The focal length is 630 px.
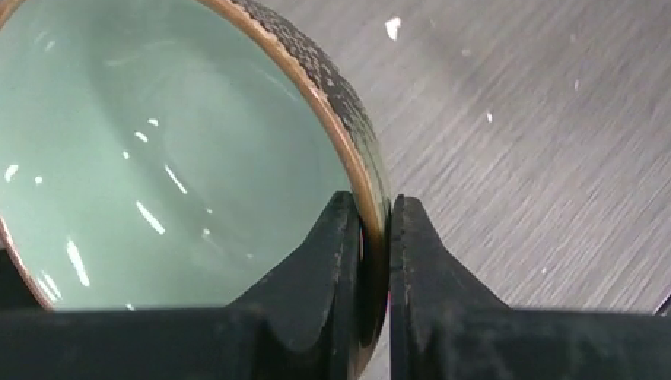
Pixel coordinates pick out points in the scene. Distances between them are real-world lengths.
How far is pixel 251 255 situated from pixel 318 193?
0.033m

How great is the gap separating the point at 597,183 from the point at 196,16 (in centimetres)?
22.7

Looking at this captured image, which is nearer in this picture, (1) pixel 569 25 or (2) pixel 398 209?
(2) pixel 398 209

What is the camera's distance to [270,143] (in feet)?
0.551

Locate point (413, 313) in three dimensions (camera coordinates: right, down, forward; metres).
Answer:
(0.010, 0.015, 0.080)

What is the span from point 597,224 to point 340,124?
22.7cm

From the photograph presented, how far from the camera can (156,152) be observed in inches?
7.21

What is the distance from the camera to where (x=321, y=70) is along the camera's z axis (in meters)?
0.130

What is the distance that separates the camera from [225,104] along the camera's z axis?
0.169 metres

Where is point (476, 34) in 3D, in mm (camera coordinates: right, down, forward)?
(69, -76, 298)

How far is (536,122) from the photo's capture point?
0.985 ft

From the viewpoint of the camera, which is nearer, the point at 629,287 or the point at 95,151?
the point at 95,151

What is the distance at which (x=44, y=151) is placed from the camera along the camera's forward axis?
175 millimetres

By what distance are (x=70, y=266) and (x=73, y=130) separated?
0.123ft

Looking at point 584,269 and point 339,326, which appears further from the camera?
point 584,269

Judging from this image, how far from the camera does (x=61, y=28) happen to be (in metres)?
0.154

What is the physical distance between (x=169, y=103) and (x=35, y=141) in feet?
0.118

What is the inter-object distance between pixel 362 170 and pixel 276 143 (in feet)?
0.175

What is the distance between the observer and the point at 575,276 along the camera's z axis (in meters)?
0.301

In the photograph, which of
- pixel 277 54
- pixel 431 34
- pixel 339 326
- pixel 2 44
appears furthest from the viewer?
pixel 431 34

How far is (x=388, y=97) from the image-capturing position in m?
0.292

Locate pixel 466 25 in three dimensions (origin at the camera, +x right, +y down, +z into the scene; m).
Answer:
(0.064, -0.080, 0.297)

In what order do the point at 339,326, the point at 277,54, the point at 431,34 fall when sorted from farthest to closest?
the point at 431,34, the point at 277,54, the point at 339,326
